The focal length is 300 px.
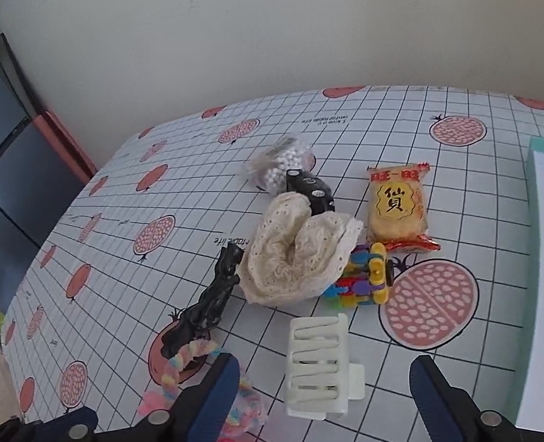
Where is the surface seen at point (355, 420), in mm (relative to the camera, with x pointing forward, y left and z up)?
(137, -45, -112)

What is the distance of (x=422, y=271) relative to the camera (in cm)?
18.5

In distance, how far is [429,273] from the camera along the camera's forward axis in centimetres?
18.1

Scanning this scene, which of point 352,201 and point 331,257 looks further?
point 352,201

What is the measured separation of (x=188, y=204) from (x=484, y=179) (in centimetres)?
33.1

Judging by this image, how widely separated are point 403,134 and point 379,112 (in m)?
0.07

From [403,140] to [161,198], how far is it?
1.092 ft

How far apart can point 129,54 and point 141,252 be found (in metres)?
0.70

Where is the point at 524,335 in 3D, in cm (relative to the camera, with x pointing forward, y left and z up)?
(11.6, -14.3, -5.9)

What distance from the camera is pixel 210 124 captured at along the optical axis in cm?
56.3

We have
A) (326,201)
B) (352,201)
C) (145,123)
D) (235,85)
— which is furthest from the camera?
(145,123)

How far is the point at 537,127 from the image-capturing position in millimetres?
233

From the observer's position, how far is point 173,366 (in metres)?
0.16

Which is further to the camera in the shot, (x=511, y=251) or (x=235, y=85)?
(x=235, y=85)

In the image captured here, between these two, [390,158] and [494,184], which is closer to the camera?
[494,184]

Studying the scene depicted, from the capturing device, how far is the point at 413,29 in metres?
0.37

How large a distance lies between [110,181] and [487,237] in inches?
28.38

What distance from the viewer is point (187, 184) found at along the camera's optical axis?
0.42m

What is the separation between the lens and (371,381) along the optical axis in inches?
5.89

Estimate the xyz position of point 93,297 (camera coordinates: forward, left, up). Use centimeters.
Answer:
(34.5, 24.5, -8.7)

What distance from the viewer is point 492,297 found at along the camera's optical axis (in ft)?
0.49

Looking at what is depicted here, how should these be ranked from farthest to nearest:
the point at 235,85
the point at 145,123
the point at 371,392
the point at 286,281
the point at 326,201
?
the point at 145,123, the point at 235,85, the point at 326,201, the point at 286,281, the point at 371,392

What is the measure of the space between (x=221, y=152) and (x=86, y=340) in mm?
316
